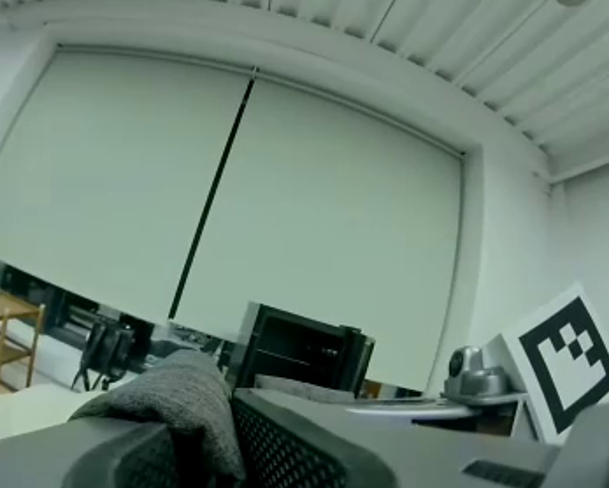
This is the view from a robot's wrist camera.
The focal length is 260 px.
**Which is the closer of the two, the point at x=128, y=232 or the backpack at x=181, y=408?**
The backpack at x=181, y=408

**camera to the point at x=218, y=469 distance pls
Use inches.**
2.6 in

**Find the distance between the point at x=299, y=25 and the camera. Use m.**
1.551 m

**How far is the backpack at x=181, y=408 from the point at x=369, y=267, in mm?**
1652 mm

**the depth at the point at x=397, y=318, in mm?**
1668 mm

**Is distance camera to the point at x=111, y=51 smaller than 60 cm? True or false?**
False

